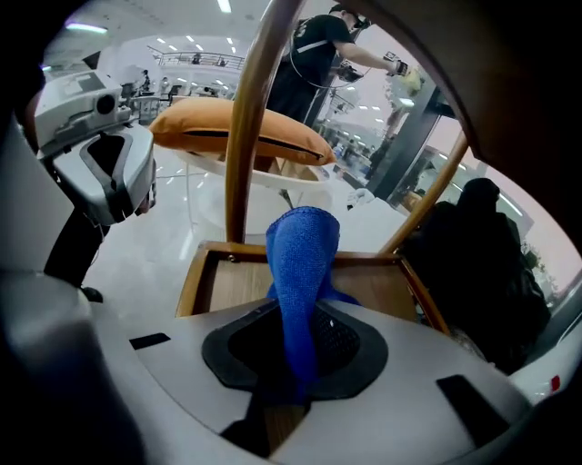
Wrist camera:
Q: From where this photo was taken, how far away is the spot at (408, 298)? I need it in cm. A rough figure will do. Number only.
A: 17
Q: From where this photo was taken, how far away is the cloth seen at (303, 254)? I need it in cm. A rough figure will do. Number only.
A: 10
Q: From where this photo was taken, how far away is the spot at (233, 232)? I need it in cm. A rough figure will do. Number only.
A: 12
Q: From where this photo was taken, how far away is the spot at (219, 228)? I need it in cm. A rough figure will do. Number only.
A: 47
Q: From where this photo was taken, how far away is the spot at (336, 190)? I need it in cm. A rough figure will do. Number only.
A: 56
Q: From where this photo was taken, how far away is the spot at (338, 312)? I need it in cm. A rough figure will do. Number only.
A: 8
